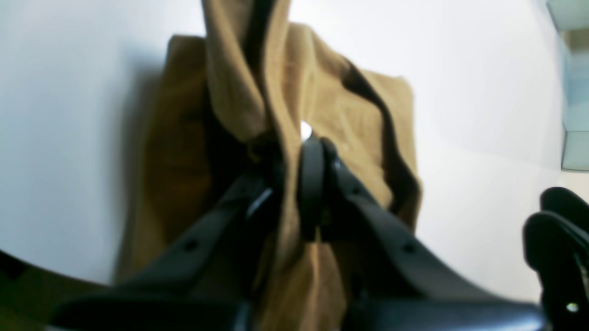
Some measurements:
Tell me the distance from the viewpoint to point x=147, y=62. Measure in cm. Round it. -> 15 cm
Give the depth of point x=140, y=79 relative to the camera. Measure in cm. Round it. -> 14 cm
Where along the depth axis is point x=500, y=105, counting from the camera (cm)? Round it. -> 40 cm
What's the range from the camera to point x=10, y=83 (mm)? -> 118 mm
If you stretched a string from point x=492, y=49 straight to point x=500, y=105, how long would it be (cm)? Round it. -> 9 cm
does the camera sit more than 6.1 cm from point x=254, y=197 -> yep
